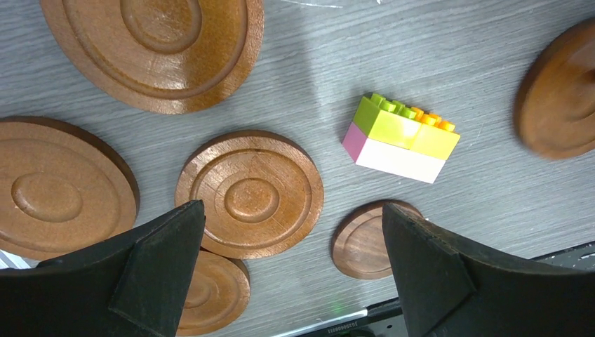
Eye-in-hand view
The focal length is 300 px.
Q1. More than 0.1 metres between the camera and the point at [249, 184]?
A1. yep

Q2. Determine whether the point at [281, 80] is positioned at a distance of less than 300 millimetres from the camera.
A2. yep

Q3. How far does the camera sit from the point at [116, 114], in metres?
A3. approximately 0.190 metres

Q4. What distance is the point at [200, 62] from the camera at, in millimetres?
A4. approximately 175 millimetres

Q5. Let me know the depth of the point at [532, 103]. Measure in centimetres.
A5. approximately 22.4 centimetres

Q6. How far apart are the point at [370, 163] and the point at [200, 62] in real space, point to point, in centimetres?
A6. approximately 12.2 centimetres

